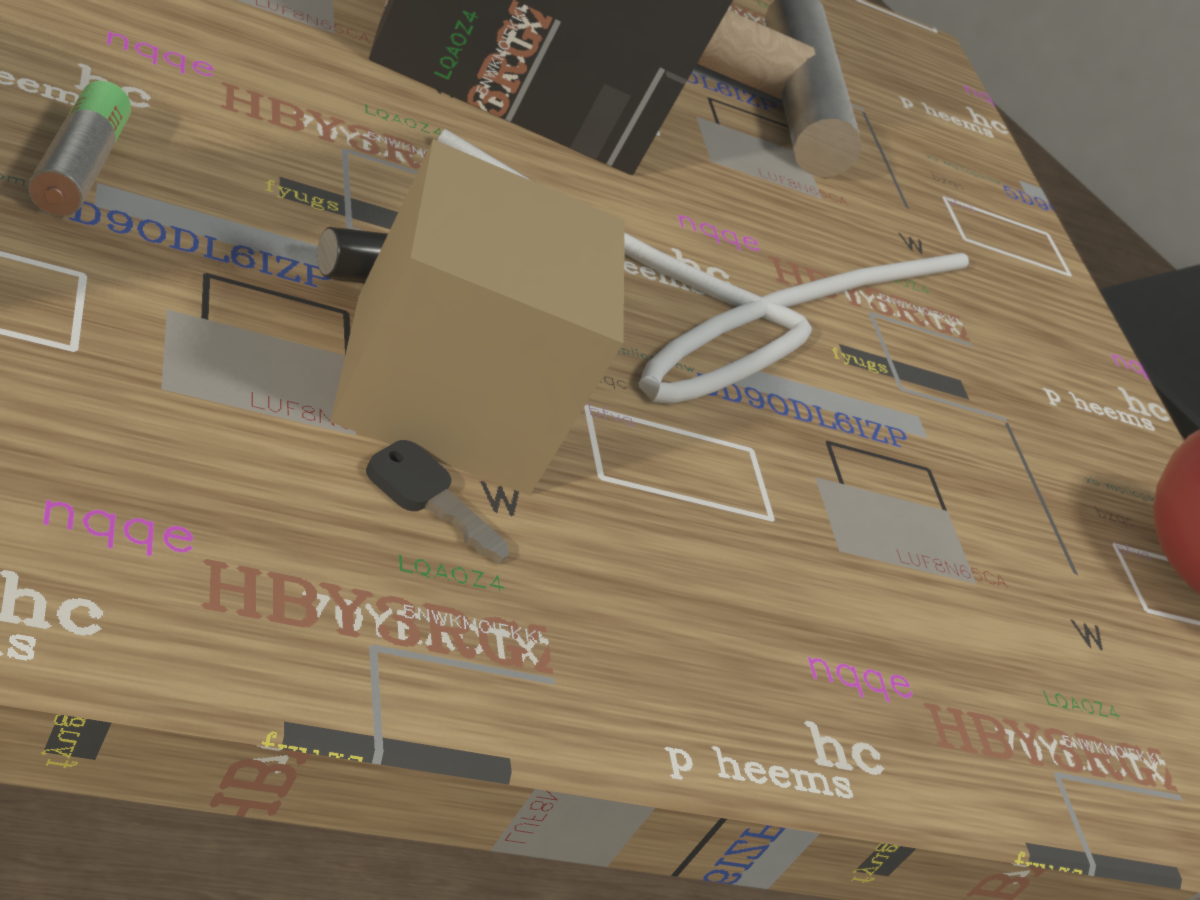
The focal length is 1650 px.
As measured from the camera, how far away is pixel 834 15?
800 millimetres

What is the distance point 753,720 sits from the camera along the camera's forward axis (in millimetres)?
420

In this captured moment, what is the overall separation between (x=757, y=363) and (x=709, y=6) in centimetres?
12.3

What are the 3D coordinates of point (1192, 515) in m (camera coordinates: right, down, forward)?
(0.193, 0.021, 0.537)

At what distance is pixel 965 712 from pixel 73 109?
0.298m

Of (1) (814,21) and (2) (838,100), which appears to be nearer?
(2) (838,100)

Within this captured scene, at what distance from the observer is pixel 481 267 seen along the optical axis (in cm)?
40.5

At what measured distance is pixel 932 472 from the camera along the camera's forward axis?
0.543 m

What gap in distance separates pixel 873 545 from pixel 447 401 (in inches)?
5.87

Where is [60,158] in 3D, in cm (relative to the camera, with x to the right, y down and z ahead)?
(-14.1, -7.6, 43.1)

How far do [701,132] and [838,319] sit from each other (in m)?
0.106

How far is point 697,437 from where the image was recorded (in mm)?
497

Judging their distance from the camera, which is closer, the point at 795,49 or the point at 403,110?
the point at 403,110

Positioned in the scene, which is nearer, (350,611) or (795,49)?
(350,611)

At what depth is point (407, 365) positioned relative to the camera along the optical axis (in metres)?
0.415

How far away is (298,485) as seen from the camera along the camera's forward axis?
40.6 cm

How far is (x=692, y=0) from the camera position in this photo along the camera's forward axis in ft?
1.804
